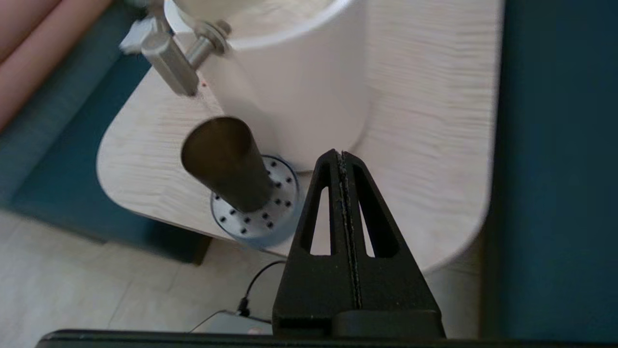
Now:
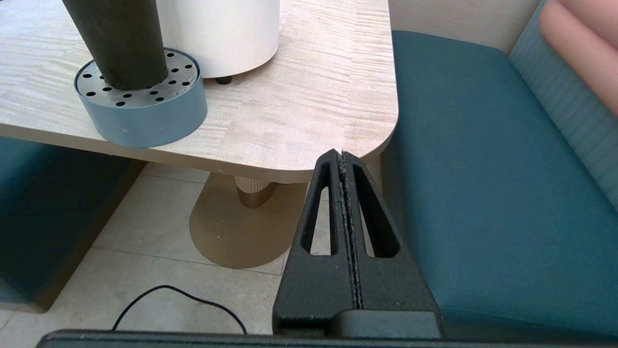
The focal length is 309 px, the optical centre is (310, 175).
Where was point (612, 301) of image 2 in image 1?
out of view
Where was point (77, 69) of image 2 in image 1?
hidden
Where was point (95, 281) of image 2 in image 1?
[226, 247]
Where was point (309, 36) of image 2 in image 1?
[399, 85]
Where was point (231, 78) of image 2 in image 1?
hidden
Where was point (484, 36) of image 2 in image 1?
out of view
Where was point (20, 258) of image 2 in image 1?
[178, 239]
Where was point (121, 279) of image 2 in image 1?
[244, 247]
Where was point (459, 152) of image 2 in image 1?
[580, 158]
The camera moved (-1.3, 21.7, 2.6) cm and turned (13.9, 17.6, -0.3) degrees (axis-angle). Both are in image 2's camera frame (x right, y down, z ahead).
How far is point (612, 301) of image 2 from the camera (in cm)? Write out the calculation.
Match in image 1: out of view, so can't triangulate
Depth by eye ≈ 57.6 cm
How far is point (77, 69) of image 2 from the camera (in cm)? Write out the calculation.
Match in image 1: hidden, so can't triangulate
Depth by eye ≈ 40.0 cm
